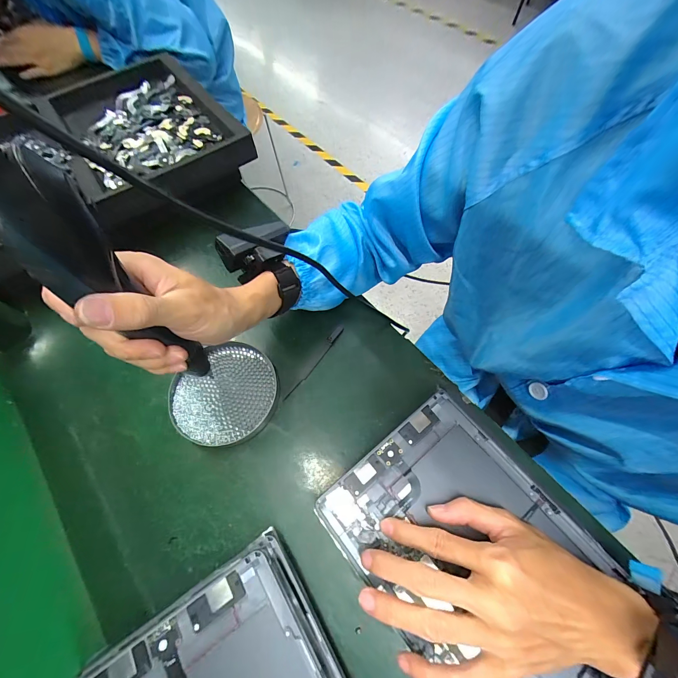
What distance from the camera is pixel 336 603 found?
263 millimetres

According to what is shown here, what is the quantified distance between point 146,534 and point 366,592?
0.696ft

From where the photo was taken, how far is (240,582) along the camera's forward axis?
0.228 m

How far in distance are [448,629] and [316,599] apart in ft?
0.395

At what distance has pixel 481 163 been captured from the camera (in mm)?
225

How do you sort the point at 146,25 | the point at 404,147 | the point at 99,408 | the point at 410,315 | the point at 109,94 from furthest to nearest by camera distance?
the point at 404,147
the point at 410,315
the point at 146,25
the point at 109,94
the point at 99,408

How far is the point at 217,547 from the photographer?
0.281 m

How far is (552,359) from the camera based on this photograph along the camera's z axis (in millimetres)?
252

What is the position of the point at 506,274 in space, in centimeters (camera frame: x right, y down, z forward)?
(15.4, -5.9, 27.7)

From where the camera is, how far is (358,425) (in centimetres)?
32.7

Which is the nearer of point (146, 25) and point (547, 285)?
point (547, 285)

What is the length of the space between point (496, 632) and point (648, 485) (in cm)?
19.6

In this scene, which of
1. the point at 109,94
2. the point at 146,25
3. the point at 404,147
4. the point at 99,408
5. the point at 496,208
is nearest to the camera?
the point at 496,208

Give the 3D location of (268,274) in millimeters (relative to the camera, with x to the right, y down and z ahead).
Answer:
(-68, -62, 292)

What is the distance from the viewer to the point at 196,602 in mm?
222

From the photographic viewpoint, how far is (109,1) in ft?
1.679

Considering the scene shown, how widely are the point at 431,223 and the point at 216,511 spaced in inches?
13.79

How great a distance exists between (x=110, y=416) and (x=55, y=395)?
0.238 ft

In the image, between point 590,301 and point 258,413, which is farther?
point 258,413

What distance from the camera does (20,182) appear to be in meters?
0.124

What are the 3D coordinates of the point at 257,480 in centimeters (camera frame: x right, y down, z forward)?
(-8.2, 14.3, 30.6)

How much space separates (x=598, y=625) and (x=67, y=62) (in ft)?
3.792

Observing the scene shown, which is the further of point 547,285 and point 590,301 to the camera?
point 547,285
